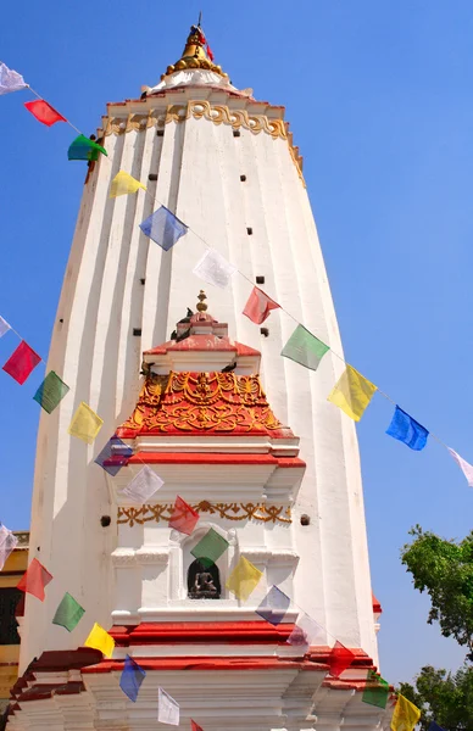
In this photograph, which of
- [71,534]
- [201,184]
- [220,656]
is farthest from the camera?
[201,184]

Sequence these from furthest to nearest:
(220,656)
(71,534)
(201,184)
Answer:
1. (201,184)
2. (71,534)
3. (220,656)

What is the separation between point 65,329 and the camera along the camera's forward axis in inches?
738

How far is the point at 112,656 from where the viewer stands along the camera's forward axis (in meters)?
13.2

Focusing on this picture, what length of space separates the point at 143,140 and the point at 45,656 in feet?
37.2

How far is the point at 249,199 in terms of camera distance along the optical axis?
65.2 ft

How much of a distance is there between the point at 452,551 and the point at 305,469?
13090 mm

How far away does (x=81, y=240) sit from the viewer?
65.8ft

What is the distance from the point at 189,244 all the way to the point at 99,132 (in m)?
4.34

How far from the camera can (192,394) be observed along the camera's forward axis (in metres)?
15.6

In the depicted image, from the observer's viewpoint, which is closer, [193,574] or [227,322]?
[193,574]

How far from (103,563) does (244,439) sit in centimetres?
332

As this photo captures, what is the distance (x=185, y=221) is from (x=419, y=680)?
19.3 meters

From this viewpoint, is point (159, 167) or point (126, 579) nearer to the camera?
point (126, 579)

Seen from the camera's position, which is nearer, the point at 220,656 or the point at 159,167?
the point at 220,656

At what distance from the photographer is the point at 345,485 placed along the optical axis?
17062 mm

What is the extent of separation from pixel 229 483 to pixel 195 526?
2.96ft

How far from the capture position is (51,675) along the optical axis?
14.9m

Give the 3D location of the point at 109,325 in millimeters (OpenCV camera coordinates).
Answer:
(-2519, -783, 18219)

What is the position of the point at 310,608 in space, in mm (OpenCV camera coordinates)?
(1241, 4091, 15500)

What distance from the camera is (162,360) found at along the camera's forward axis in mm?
16375

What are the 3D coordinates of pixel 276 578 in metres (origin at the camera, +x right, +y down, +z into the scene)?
(0.62, 3.30, 14.31)

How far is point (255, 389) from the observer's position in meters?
15.9
